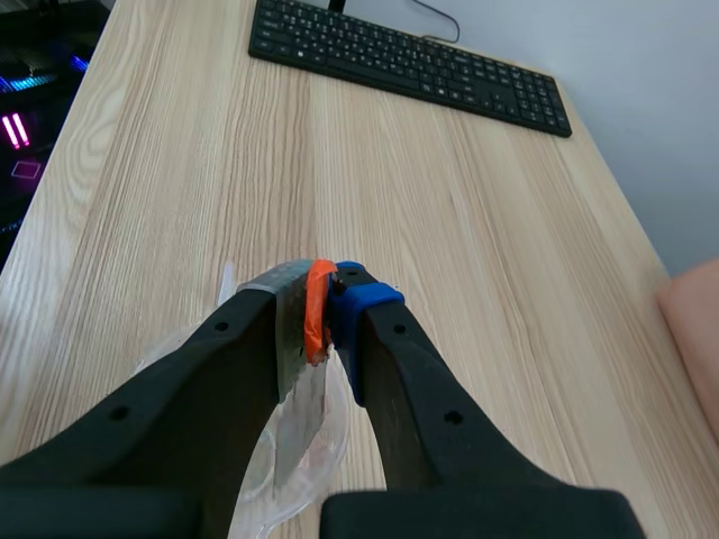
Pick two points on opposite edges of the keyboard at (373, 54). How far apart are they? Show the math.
Physical span ~ 40.9 cm
Edge pixels: (253, 23), (561, 103)
Apparent span = sqrt((561 - 253)**2 + (103 - 23)**2) = 318 px
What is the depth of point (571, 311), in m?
0.400
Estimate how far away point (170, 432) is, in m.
0.066
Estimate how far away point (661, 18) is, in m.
0.548
